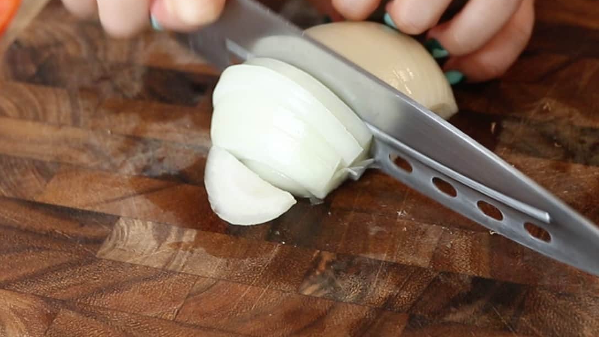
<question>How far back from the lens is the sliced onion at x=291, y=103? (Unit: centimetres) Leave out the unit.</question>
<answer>45.4</answer>
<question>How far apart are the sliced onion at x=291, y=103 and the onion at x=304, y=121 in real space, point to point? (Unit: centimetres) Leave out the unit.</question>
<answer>1.0</answer>
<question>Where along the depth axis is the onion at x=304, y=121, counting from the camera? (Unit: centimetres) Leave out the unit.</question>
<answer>45.0</answer>
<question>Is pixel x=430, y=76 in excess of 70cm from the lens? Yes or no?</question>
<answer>no</answer>
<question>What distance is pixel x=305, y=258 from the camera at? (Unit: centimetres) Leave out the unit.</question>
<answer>44.6</answer>
